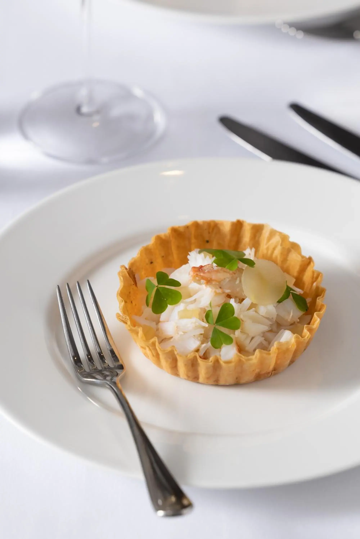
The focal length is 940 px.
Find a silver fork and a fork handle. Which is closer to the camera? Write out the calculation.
Silver fork: at (110, 379), depth ≈ 52.3 cm
Fork handle: at (154, 466), depth ≈ 46.7 cm
Comparison: 46.7 < 52.3
Closer to the camera: fork handle
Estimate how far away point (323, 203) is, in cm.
64.2
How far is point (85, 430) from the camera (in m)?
0.497
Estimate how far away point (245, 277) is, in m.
0.553
